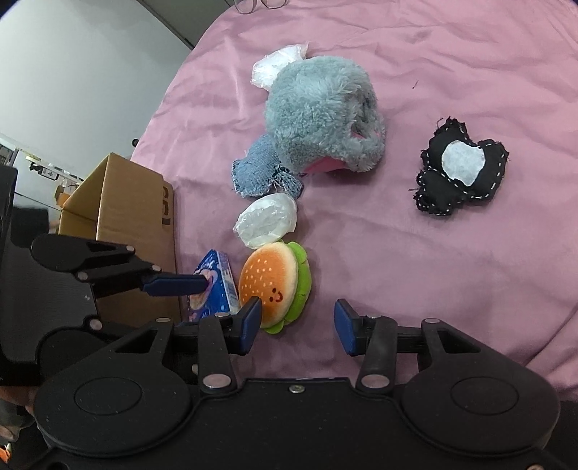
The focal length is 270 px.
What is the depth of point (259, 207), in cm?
19.0
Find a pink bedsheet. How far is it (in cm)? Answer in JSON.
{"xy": [496, 270], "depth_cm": 13.0}
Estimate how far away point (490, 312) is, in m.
0.126
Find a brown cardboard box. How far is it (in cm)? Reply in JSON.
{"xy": [123, 203], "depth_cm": 22.3}
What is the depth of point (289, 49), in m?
0.241
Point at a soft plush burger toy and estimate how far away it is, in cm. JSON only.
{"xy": [275, 274], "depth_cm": 17.1}
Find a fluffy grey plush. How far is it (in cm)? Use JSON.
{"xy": [322, 100], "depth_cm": 13.3}
